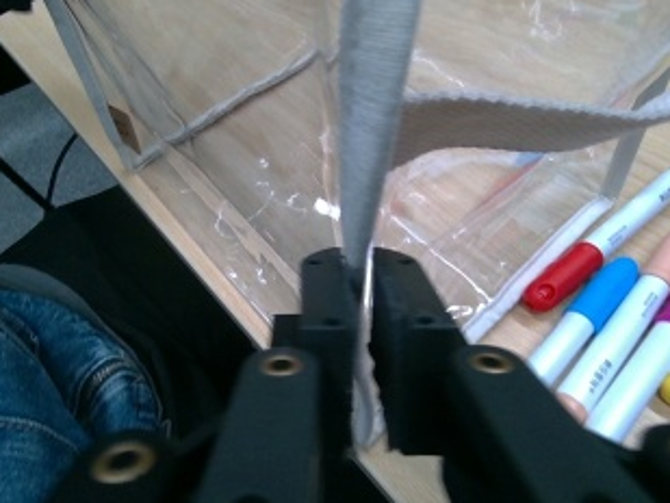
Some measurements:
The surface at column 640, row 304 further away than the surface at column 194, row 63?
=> Nope
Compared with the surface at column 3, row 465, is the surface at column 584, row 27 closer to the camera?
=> Nope
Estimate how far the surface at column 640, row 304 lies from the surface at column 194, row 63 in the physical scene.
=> 36.0 centimetres
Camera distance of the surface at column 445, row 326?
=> 7.8 centimetres
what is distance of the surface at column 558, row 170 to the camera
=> 29.8 centimetres
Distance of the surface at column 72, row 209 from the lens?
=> 40.2 centimetres
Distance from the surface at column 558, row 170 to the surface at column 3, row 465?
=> 31.8 centimetres
